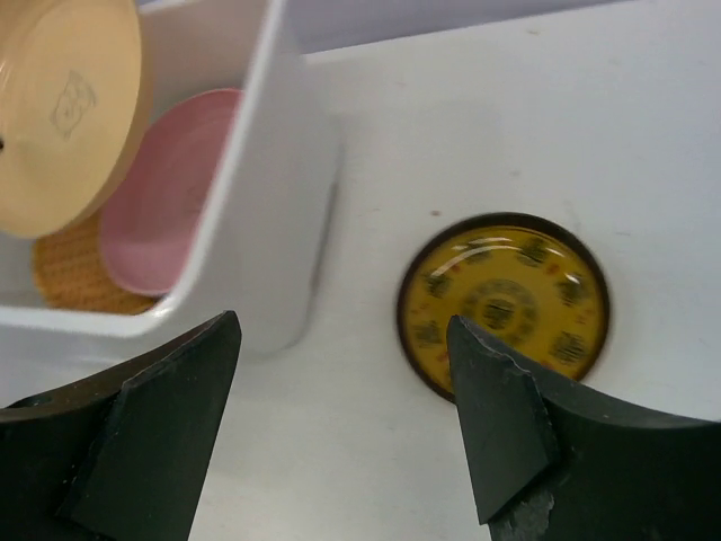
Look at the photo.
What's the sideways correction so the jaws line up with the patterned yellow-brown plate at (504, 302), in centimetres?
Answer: Right by 11.2 centimetres
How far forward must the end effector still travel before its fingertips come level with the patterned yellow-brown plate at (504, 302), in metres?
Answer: 0.112 metres
